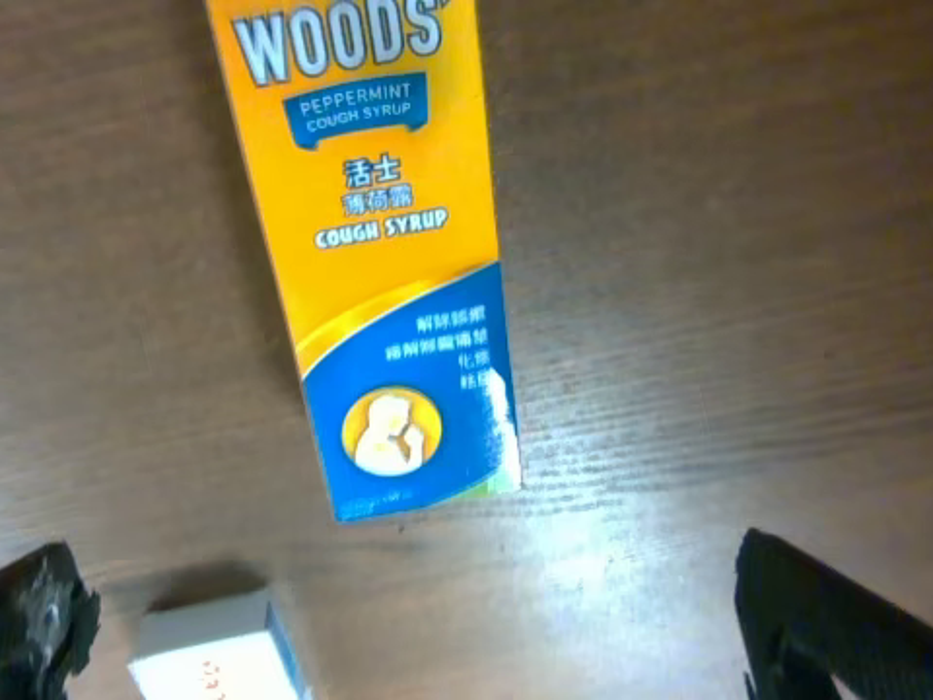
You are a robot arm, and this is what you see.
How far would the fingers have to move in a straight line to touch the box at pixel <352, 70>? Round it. It measures 0.10 m.
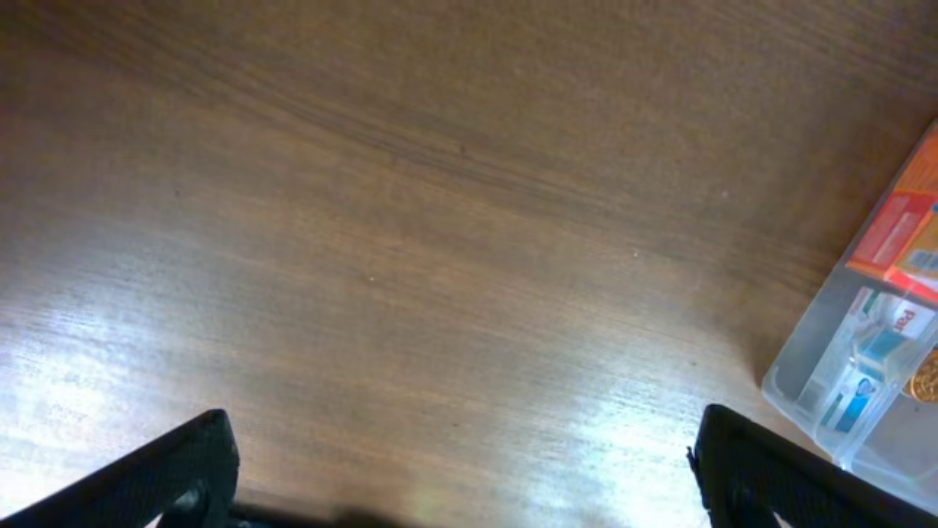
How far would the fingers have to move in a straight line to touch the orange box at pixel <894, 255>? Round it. It measures 0.41 m.
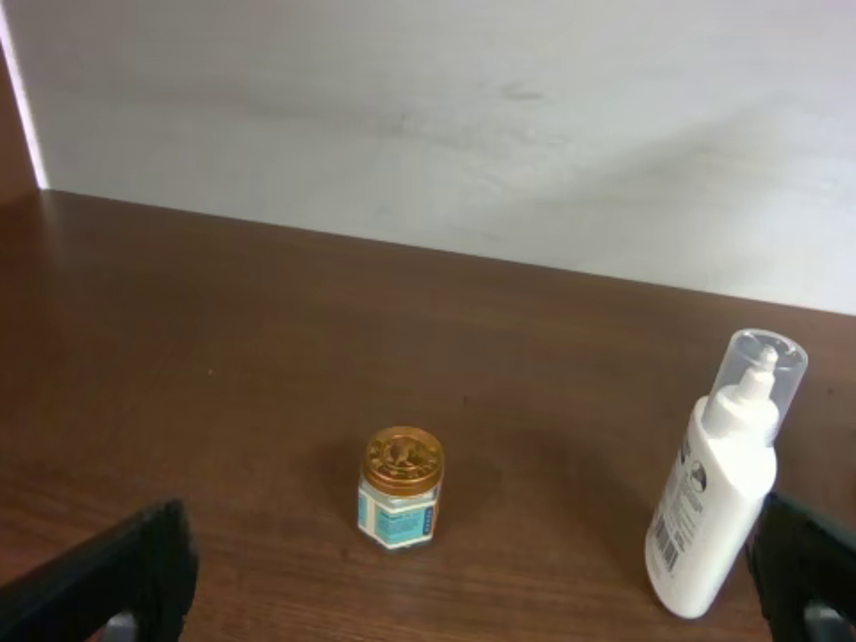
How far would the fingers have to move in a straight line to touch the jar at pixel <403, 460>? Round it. It measures 0.19 m.
